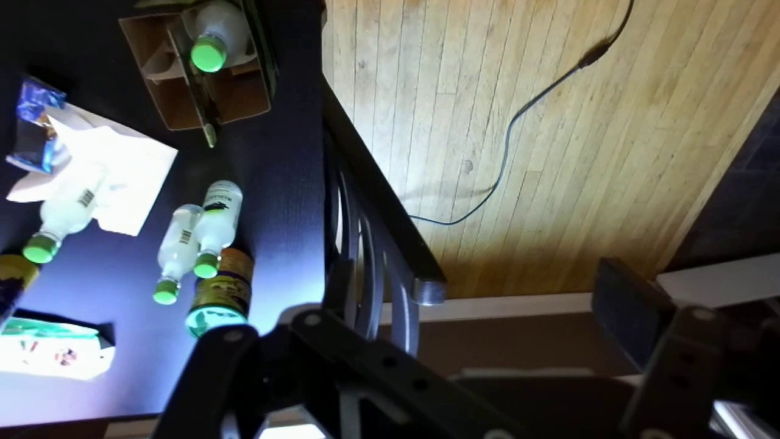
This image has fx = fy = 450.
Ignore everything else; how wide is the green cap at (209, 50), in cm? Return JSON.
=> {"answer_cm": 2.8}
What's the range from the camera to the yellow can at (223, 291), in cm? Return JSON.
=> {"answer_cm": 64.8}
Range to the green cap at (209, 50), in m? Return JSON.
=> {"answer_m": 0.378}
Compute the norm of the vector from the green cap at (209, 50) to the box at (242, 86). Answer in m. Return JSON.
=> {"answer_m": 0.118}
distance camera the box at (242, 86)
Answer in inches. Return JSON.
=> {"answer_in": 19.5}
